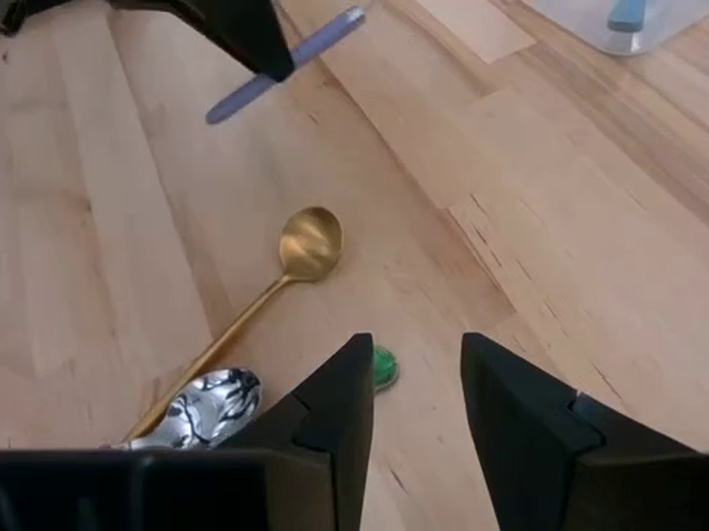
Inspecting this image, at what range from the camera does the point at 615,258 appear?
0.770ft

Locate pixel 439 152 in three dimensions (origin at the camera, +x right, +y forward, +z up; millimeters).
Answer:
(52, 290, 69)

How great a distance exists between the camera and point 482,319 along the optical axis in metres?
0.23

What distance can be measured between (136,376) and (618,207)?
265 millimetres

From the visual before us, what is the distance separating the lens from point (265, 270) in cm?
26.5

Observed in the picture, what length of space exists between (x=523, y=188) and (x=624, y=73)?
0.388 feet

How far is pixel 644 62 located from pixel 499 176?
0.449 feet

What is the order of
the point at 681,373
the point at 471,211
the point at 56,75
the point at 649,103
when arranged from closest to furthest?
1. the point at 681,373
2. the point at 471,211
3. the point at 649,103
4. the point at 56,75

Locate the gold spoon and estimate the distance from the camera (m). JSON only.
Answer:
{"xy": [305, 247], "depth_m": 0.252}

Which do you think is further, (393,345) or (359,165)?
(359,165)

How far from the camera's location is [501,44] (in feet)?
1.09

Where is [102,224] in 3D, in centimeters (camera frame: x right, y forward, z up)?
(-15.5, 30.4, 2.5)

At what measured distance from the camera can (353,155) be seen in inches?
11.80

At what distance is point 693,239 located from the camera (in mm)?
233

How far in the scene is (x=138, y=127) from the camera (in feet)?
1.14

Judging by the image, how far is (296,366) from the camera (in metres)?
0.23

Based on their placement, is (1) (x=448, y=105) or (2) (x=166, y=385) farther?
(1) (x=448, y=105)

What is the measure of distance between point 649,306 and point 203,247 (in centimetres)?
23.7
